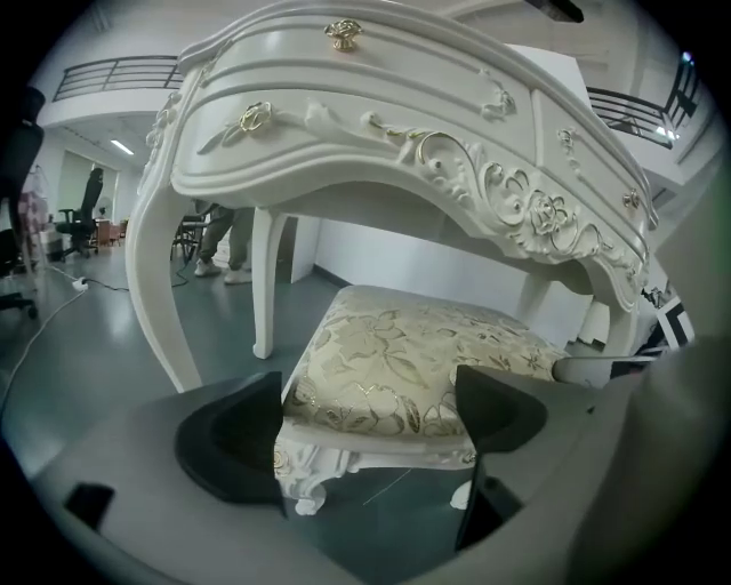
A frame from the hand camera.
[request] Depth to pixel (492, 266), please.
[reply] 75 cm
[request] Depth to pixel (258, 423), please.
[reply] 6 cm
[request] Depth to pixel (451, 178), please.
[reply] 11 cm
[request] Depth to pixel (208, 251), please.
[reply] 115 cm
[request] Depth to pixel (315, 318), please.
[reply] 103 cm
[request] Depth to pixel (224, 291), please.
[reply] 103 cm
